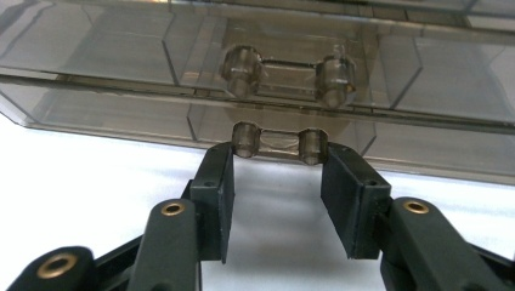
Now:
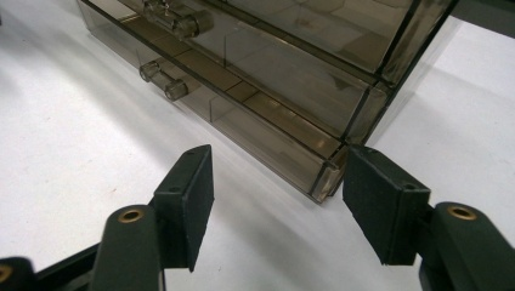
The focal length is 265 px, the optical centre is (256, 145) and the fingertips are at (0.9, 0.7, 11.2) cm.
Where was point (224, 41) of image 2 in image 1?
[415, 74]
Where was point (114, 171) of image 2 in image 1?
out of view
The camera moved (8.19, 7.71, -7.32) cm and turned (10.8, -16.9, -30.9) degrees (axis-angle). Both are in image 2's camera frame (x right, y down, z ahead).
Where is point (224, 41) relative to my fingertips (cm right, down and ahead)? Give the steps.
Same point in image 1: (415, 74)
Lens distortion: small
Without the rotation = (415, 74) rotated by (-10.8, 16.9, 30.9) degrees = (550, 252)
Parallax in x = 550 − 224 = 326 px
Pixels from centre = 550 − 256 = 294 px
Depth = (focal length × move right − pixels from centre × move ahead) / parallax = (265 × 8.19 − 294 × (-7.32)) / 326 = (2170.35 − (-2152.08)) / 326 = 4322.43 / 326 = 13.3 cm
Right of the camera = (x − centre x) × depth / focal length = (224 − 256) × 13.3 / 265 = -1.6 cm
Down from the camera = (y − centre y) × depth / focal length = (41 − 145) × 13.3 / 265 = -5.2 cm
From the fingertips = (right, down, depth) − fingertips = (-1.6, -5.2, 13.3) − (0.9, 0.7, 11.2) = (-2.5, -5.9, 2.1) cm
Between the fingers? no
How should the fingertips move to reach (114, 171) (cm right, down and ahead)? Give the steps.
Same point in image 1: out of view, so can't triangulate
Depth by eye ≈ 13.8 cm
Right of the camera = (x − centre x) × depth / focal length = (114 − 256) × 13.8 / 265 = -7.4 cm
Down from the camera = (y − centre y) × depth / focal length = (171 − 145) × 13.8 / 265 = 1.4 cm
From the fingertips = (right, down, depth) − fingertips = (-7.4, 1.4, 13.8) − (0.9, 0.7, 11.2) = (-8.3, 0.7, 2.6) cm
Between the fingers? no
